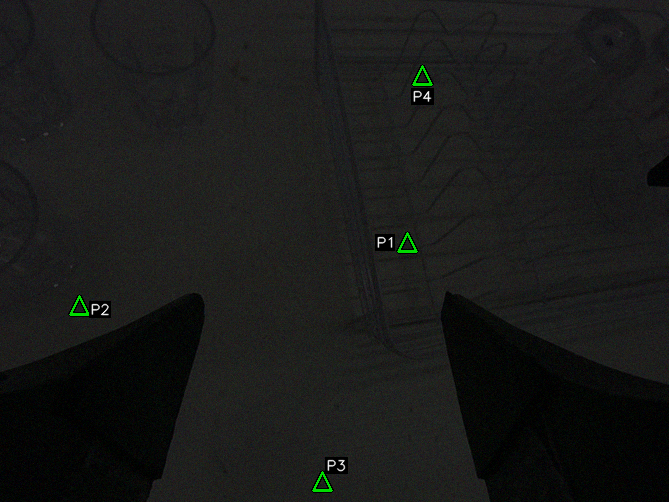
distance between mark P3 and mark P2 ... 232 mm.
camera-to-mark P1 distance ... 383 mm.
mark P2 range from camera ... 310 mm.
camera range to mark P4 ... 436 mm.
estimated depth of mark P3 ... 316 mm.
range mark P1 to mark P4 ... 190 mm.
